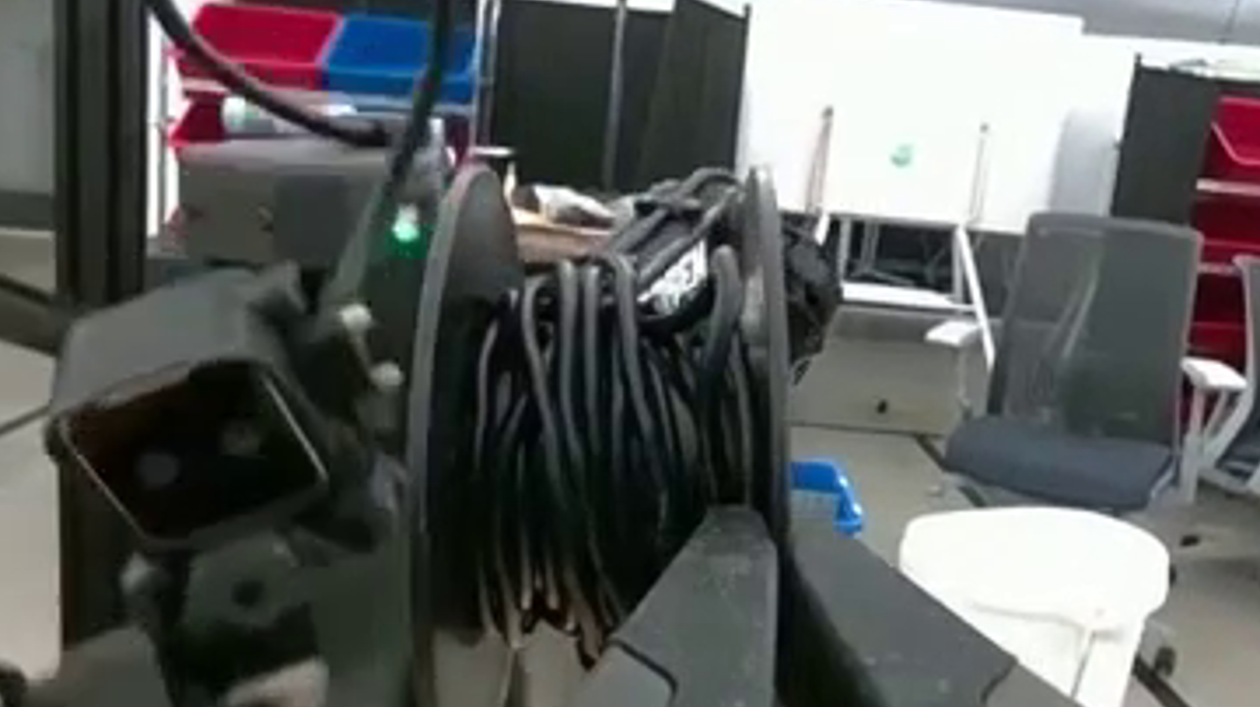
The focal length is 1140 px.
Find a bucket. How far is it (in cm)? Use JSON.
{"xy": [1051, 579], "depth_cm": 178.5}
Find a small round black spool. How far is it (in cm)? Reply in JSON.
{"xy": [474, 271], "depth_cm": 13.0}
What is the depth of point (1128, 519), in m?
2.928
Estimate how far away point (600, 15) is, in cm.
450.9
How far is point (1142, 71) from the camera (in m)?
4.590
